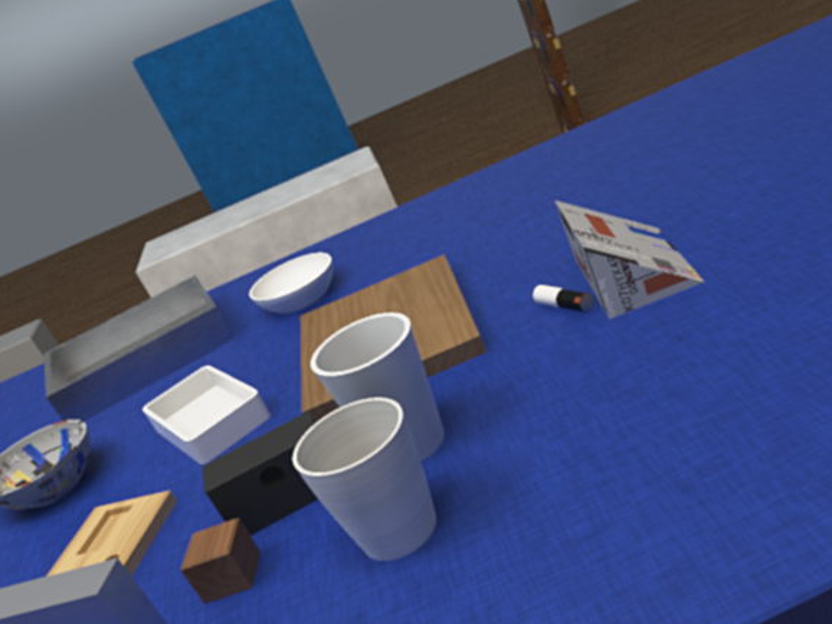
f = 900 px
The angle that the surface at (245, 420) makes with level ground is 90 deg.
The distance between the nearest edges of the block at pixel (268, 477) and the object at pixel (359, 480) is 4.5 cm.
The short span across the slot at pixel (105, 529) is 2.3 cm.
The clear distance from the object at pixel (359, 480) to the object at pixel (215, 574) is 6.3 cm.
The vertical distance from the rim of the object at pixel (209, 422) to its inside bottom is 1.9 cm.
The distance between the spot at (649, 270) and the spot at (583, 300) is 5.5 cm.
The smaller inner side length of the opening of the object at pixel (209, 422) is 5.7 cm.
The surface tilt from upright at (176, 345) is 0 deg.
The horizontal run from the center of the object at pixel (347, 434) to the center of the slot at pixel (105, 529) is 23.6 cm.
